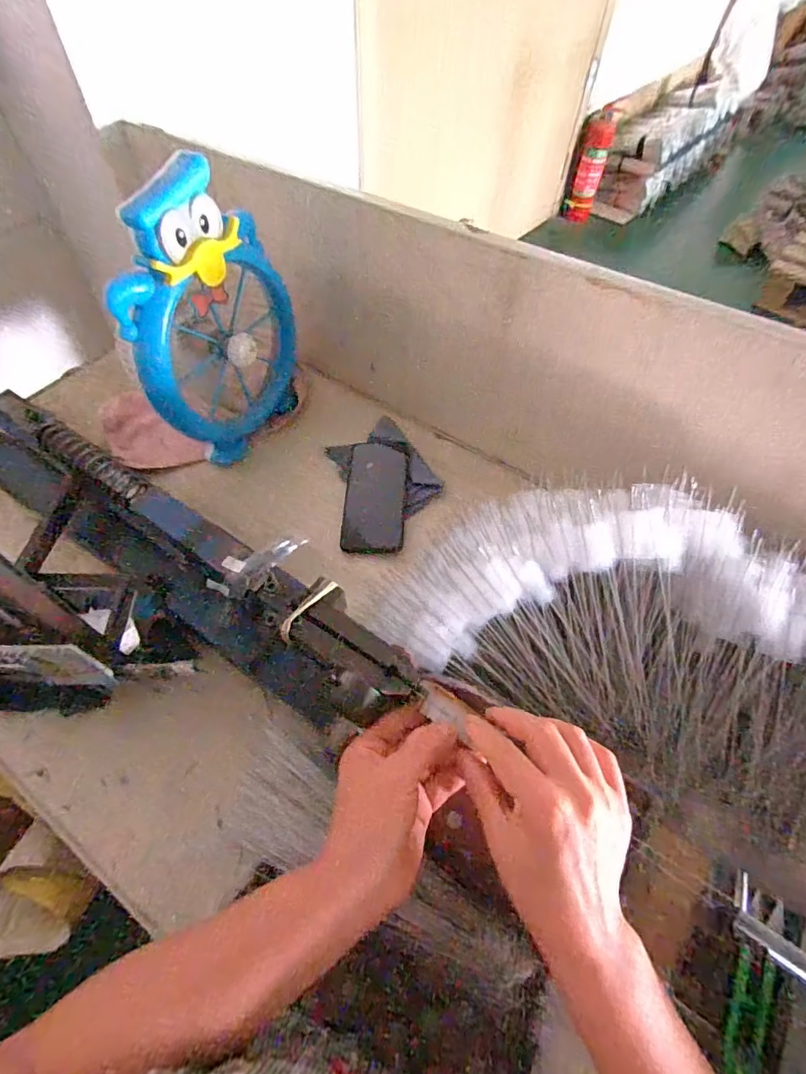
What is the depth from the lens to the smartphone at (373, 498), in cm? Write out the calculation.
Opposite edges: (379, 443), (370, 555)
Physical span across the line of sight ≈ 14.3 cm
Span in pixels = √((379 − 370)² + (555 − 443)²) = 112 px
Focal length ≈ 500 px
Depth = focal length × physical span ÷ span in pixels = 500 × 14.3 ÷ 112 = 63.8 cm
